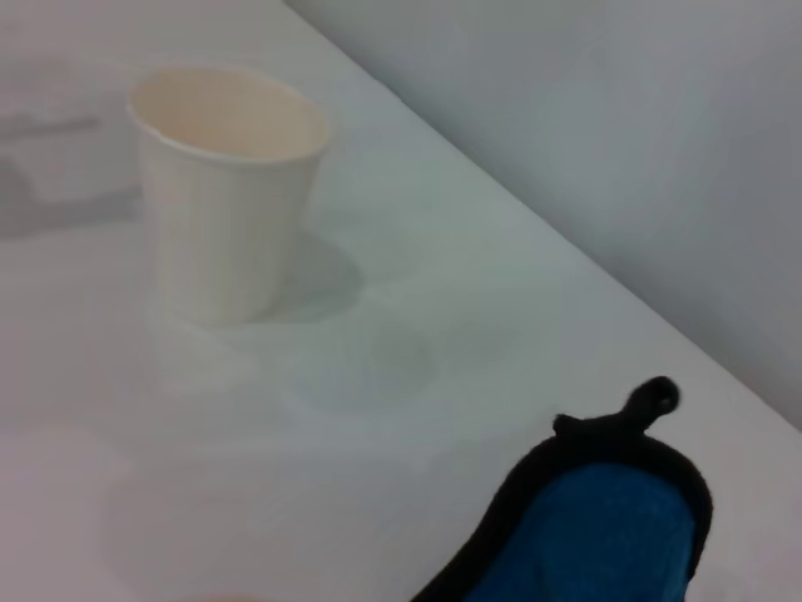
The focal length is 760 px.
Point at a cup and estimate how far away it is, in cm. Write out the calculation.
Position in the image: (232, 143)
Endpoints: (222, 68), (259, 314)
Span in the image = √((259 − 222)² + (314 − 68)²) = 249 px
Actual span ≈ 9.9 cm
Distance = focal length × actual span ÷ span in the image = 760 × 9.9 ÷ 249 = 30.2 cm
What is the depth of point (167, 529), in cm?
24.9
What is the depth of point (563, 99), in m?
0.441
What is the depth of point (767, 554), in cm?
28.5
